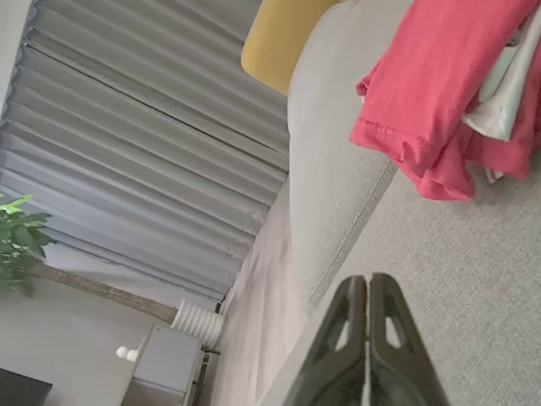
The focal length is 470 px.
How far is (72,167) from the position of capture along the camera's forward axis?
3.982 metres

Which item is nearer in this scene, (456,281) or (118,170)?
(456,281)

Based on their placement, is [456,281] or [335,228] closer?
[456,281]

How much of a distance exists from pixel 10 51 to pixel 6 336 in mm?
1942

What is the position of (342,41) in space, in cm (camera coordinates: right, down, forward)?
(19.0, -42.2, 125.6)

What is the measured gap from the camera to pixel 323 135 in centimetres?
89.6

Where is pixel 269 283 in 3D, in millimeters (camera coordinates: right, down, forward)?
(-5, 470, 2729)

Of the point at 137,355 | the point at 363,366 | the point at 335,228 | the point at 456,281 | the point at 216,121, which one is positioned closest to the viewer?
the point at 363,366

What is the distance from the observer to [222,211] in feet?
13.308

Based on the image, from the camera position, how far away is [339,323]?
0.283ft

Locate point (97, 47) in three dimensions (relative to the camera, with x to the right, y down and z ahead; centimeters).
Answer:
(-118.1, -107.5, 367.7)

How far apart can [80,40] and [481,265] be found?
390.0 centimetres

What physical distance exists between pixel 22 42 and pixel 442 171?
402.7cm

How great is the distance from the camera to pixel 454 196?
0.234 metres

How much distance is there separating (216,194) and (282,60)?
1490mm

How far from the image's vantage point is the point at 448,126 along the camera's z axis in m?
0.209

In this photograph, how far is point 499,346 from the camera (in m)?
0.175

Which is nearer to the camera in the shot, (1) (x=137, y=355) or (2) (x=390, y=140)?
(2) (x=390, y=140)

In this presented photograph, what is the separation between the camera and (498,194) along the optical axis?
22.0 centimetres

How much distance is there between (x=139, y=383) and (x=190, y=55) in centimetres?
228.4

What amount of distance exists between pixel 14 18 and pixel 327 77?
3.128m

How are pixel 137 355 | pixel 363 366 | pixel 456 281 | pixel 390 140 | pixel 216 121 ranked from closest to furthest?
1. pixel 363 366
2. pixel 456 281
3. pixel 390 140
4. pixel 137 355
5. pixel 216 121

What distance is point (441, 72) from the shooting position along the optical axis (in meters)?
0.229
